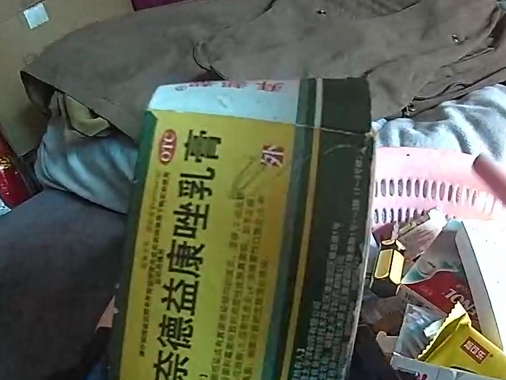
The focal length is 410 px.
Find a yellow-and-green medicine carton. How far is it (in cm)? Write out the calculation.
Location: (235, 322)
Edge pixels: (118, 308), (352, 341)
Size in the image = sqrt((352 - 118)^2 + (341 - 308)^2) = 236 px
Actual size ≈ 5.4 cm
Distance = focal length * actual size / size in the image = 410 * 5.4 / 236 = 9.4 cm
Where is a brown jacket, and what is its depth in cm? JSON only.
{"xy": [336, 35], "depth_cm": 46.1}
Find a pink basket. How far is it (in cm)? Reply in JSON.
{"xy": [428, 182], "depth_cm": 29.4}
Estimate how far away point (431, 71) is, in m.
0.444
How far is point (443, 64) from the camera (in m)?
0.444
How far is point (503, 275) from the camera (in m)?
0.222
